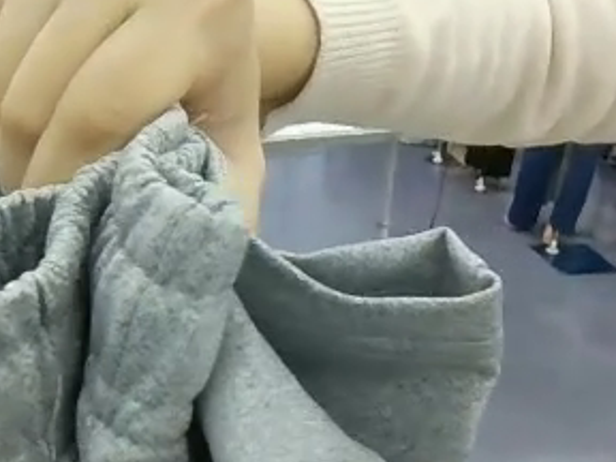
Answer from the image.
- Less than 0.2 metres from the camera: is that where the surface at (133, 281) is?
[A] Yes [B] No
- A
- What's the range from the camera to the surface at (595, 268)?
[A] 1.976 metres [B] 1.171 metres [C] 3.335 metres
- C
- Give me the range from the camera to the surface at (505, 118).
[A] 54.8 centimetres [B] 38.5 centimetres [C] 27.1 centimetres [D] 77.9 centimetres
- B
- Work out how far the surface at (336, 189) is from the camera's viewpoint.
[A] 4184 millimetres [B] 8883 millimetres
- A
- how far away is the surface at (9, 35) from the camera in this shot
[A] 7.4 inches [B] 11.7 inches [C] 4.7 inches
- A
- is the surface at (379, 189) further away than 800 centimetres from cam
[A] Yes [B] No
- B
